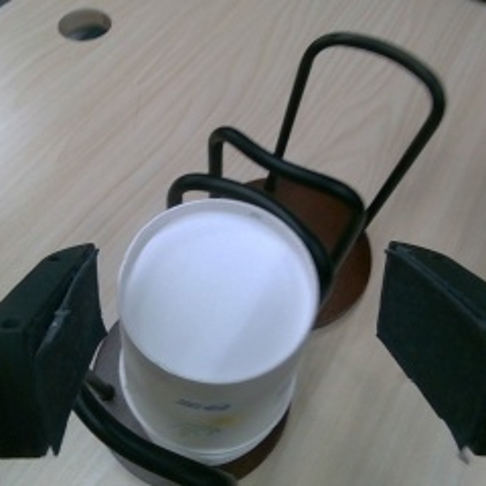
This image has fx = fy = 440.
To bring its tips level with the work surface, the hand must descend 150 mm.
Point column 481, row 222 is 0 mm above the work surface.
